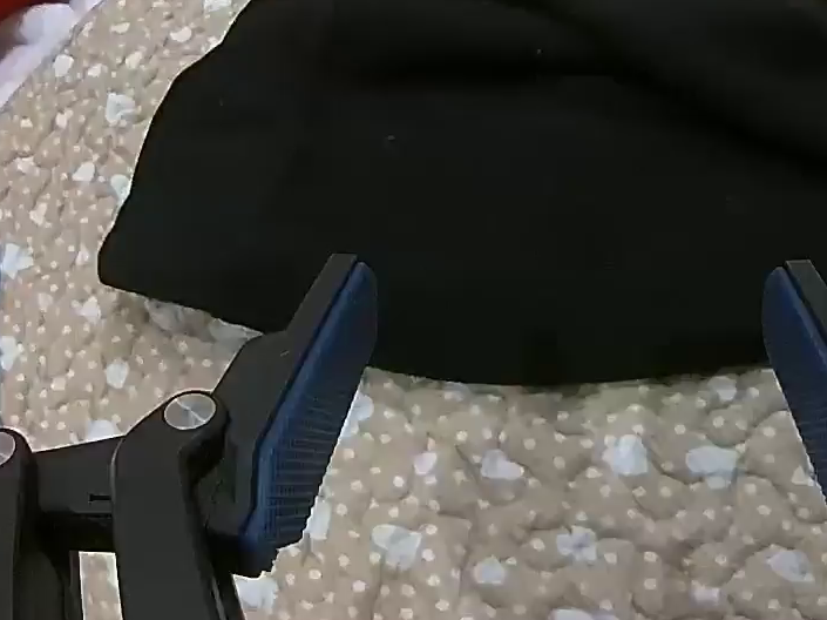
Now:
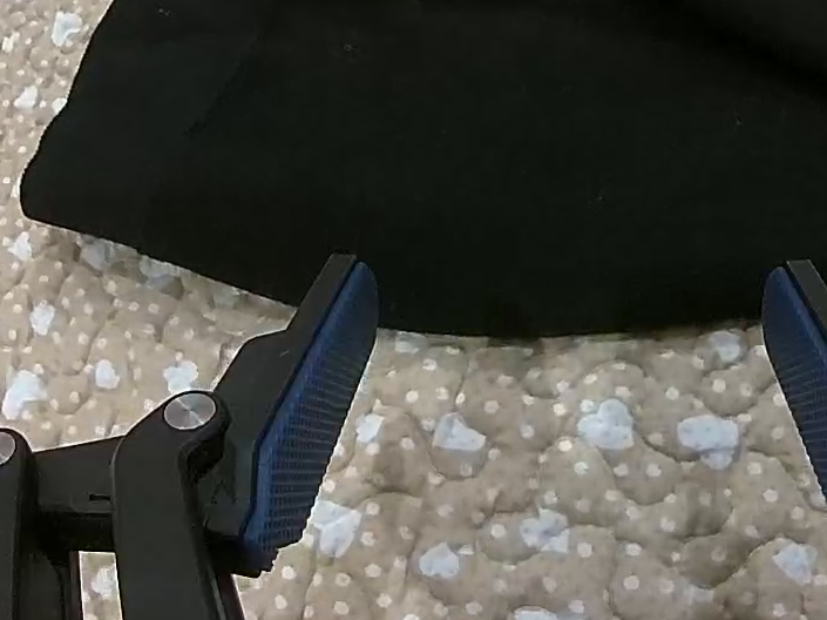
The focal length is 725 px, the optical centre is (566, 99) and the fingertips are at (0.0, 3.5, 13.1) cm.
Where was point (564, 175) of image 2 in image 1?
[584, 248]
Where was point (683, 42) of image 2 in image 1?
[682, 130]
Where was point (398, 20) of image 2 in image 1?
[430, 113]
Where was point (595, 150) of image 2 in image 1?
[609, 227]
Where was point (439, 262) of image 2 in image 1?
[481, 323]
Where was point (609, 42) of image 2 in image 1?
[617, 131]
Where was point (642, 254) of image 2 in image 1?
[652, 314]
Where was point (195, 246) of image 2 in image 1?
[258, 310]
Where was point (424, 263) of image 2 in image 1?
[467, 324]
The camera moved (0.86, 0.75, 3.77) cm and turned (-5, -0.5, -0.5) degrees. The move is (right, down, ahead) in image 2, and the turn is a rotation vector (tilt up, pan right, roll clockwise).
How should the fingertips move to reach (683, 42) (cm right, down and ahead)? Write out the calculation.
Same point in image 1: (682, 130)
Lens distortion: small
With the camera's turn undone = (682, 130) rotated by (5, 0.5, 0.5) degrees = (689, 68)
Parallax in y = 68 − 42 = 26 px
Pixels from centre = 68 − 99 = -31 px
Depth = (focal length × move down − pixels from centre × move ahead) / parallax = (725 × 0.75 − (-31) × 3.77) / 26 = (543.75 − (-116.87)) / 26 = 660.62 / 26 = 25.4 cm
Right of the camera = (x − centre x) × depth / focal length = (683 − 566) × 25.4 / 725 = 4.1 cm
Down from the camera = (y − centre y) × depth / focal length = (42 − 99) × 25.4 / 725 = -2.0 cm
Offset = (right, down, depth) − fingertips = (4.1, -2.0, 25.4) − (0.0, 3.5, 13.1) = (4.1, -5.5, 12.3) cm
Between the fingers? no
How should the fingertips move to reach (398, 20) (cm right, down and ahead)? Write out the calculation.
Same point in image 1: (430, 113)
Lens distortion: too large to triangulate
Depth ≈ 25.4 cm
Right of the camera = (x − centre x) × depth / focal length = (398 − 566) × 25.4 / 725 = -5.9 cm
Down from the camera = (y − centre y) × depth / focal length = (20 − 99) × 25.4 / 725 = -2.8 cm
Offset = (right, down, depth) − fingertips = (-5.9, -2.8, 25.4) − (0.0, 3.5, 13.1) = (-5.9, -6.3, 12.3) cm
Between the fingers? no
